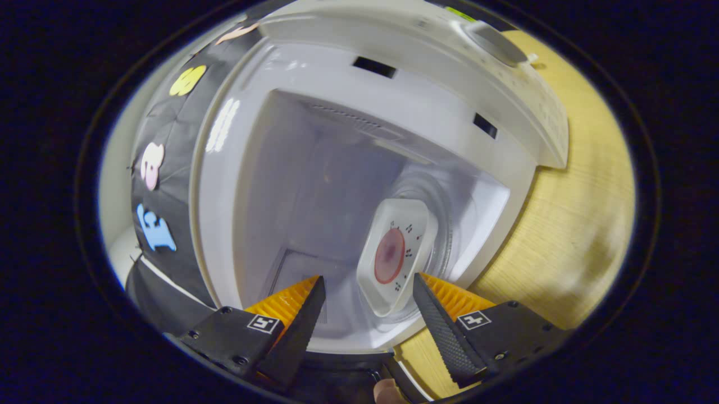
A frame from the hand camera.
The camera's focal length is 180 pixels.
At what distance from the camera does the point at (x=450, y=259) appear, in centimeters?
About 14.9 cm.
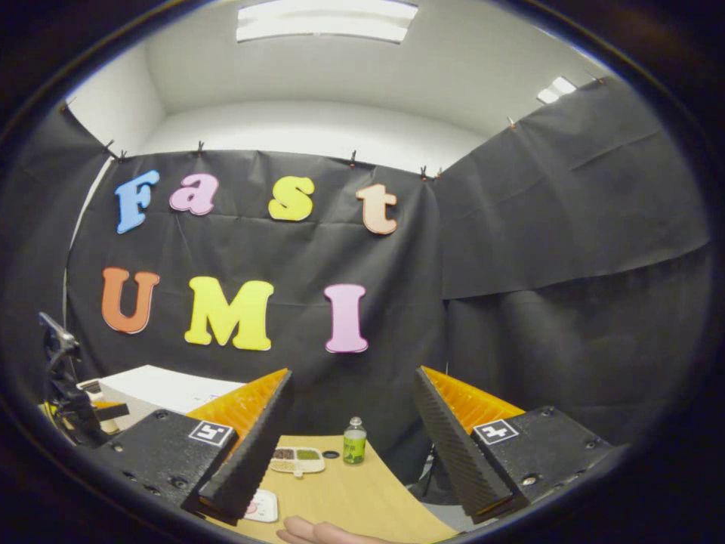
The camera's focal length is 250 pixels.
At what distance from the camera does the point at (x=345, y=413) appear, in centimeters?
About 82.6 cm.
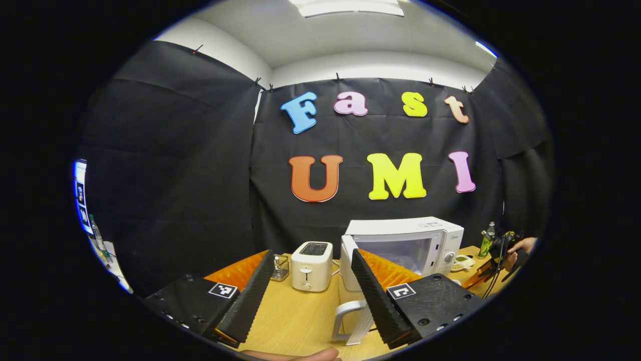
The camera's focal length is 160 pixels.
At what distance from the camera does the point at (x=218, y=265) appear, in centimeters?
About 64.0 cm.
